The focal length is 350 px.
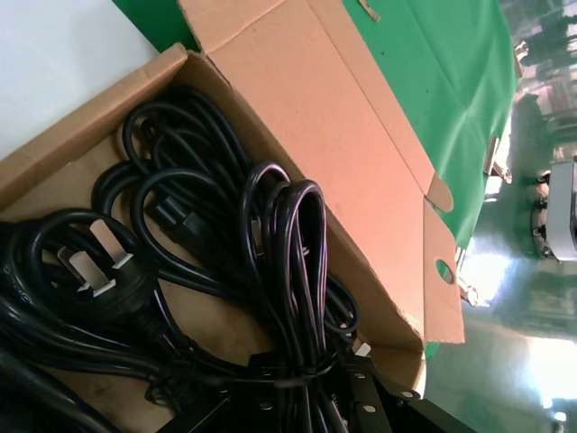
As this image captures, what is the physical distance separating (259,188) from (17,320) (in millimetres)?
113

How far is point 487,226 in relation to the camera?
8.091 ft

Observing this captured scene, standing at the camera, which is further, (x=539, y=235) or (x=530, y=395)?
(x=539, y=235)

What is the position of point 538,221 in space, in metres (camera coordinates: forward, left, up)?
(3.112, -2.209, -0.024)

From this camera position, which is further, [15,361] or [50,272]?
[50,272]

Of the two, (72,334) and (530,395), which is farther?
(530,395)

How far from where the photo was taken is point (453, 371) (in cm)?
193.5

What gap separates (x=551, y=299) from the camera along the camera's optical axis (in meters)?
3.168

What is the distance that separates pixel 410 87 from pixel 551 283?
12.148 ft

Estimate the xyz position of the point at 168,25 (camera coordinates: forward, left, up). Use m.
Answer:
(0.213, 0.074, 0.117)

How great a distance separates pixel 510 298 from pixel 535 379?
2.300 feet

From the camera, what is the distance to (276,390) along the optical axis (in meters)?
0.125

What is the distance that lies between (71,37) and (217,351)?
187 millimetres

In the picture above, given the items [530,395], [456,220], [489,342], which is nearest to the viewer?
[456,220]

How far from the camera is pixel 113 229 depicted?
0.165 m

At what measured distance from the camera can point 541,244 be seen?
10.273ft

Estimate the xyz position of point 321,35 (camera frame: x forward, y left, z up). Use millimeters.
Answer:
(277, -24, 144)

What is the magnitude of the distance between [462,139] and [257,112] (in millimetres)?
374

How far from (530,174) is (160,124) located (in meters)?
3.734

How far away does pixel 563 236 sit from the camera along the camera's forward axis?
2932 mm

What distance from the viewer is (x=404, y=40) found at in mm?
394

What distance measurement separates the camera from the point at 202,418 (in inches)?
4.10

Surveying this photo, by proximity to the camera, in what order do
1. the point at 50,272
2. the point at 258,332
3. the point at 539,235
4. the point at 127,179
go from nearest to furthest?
the point at 50,272 < the point at 127,179 < the point at 258,332 < the point at 539,235
